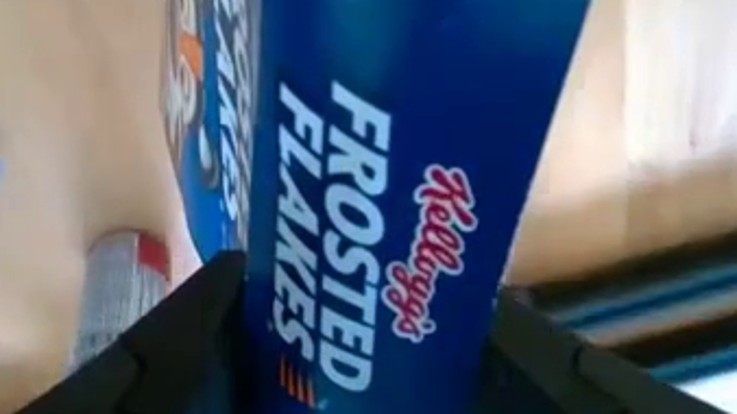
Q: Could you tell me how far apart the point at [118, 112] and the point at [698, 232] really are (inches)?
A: 10.4 in.
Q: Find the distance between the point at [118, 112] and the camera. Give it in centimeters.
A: 25.0 cm.
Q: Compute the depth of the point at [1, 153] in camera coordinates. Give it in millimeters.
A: 249 mm.
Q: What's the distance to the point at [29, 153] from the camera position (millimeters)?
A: 252 mm.
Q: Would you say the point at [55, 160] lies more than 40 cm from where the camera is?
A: No.
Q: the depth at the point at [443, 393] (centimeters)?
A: 7.8 cm.
